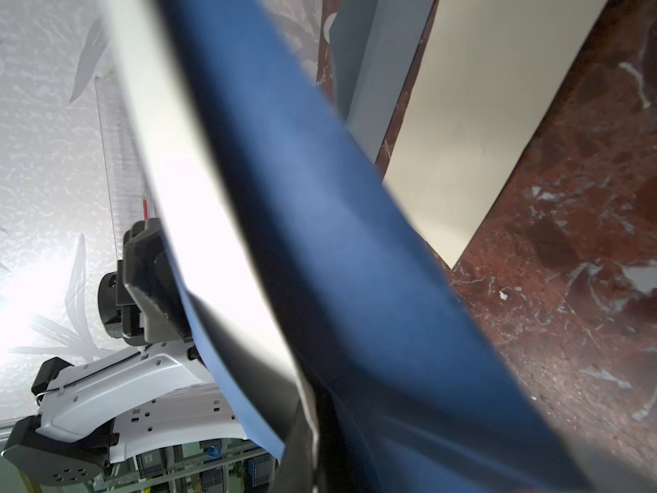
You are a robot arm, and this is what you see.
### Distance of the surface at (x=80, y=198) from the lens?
20.9in

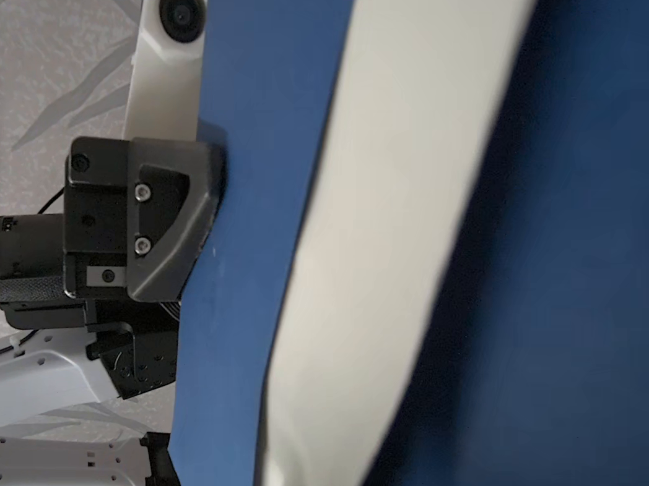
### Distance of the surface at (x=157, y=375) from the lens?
10.8in

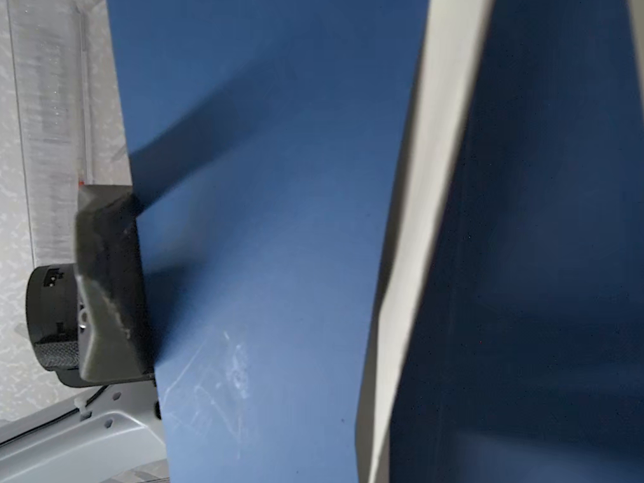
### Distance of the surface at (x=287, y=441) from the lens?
4.6in

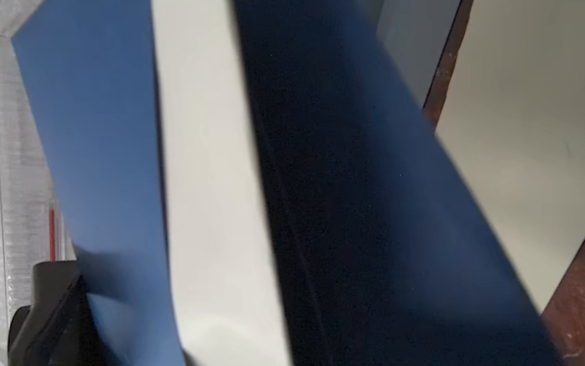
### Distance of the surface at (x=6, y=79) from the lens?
23.3in

